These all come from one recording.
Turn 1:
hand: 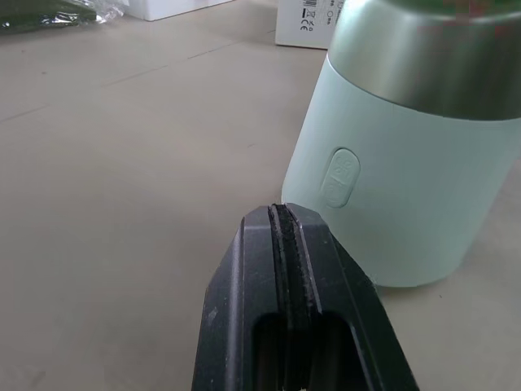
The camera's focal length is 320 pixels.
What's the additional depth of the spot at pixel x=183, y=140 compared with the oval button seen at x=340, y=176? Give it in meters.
about 0.074 meters
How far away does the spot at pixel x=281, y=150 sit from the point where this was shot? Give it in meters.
about 0.179 meters
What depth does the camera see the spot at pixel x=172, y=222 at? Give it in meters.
about 0.134 meters
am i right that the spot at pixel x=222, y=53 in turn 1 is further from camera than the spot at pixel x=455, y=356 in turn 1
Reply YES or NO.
YES
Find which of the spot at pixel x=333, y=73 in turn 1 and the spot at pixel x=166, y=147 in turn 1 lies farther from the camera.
the spot at pixel x=166, y=147 in turn 1
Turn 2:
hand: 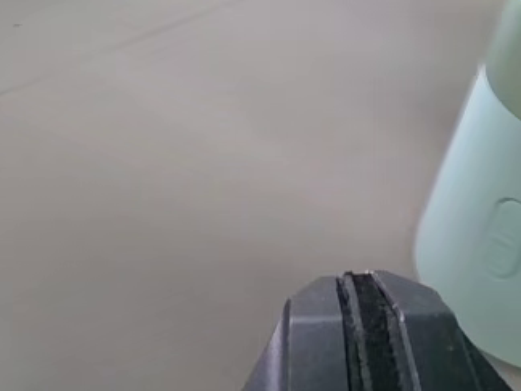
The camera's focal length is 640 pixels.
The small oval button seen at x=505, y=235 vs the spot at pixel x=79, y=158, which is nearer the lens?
the small oval button seen at x=505, y=235
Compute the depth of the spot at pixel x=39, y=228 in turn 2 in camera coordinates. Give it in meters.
about 0.201 meters
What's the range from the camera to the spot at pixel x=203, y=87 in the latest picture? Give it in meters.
about 0.266 meters
